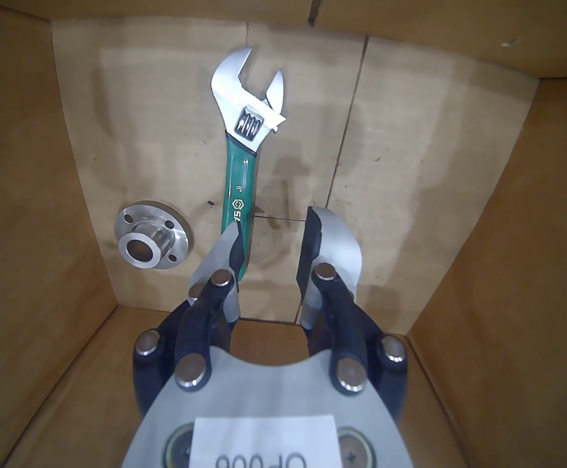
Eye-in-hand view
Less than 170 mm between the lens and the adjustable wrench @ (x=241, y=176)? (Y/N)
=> Y.
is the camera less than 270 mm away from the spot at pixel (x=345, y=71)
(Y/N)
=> Y.
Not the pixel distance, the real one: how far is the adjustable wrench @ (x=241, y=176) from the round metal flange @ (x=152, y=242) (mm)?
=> 76 mm.
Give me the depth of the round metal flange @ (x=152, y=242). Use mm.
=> 143 mm.
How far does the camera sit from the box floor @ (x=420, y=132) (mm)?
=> 122 mm.
